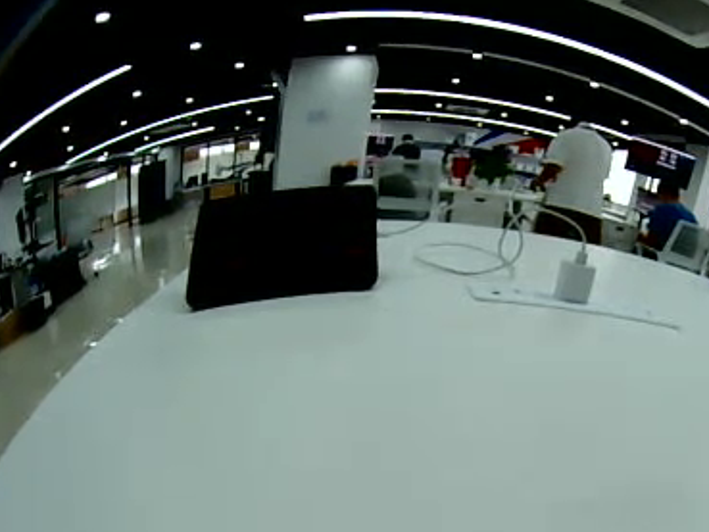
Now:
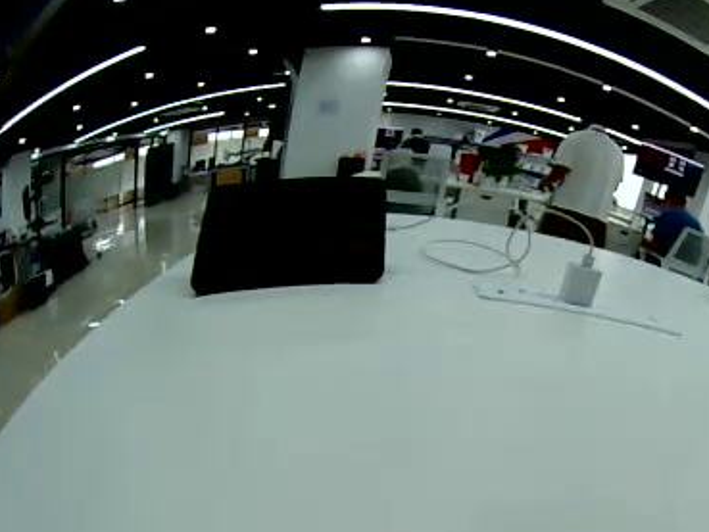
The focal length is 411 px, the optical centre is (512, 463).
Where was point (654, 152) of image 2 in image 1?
[645, 147]
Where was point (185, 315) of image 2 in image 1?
[182, 330]
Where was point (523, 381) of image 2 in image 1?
[521, 379]
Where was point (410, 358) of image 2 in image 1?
[407, 361]
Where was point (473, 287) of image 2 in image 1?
[468, 289]
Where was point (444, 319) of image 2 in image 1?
[441, 322]
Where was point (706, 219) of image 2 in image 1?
[700, 211]
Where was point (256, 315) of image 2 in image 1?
[253, 327]
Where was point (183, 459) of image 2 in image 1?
[184, 471]
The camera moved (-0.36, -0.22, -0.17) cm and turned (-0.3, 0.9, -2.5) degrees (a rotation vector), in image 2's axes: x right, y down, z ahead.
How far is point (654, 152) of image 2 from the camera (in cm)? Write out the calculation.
In image 1: (645, 147)
Lens distortion: too large to triangulate
Depth ~ 322.3 cm
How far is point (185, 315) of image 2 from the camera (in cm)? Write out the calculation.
In image 1: (182, 330)
Lens distortion: too large to triangulate
Depth ~ 28.8 cm
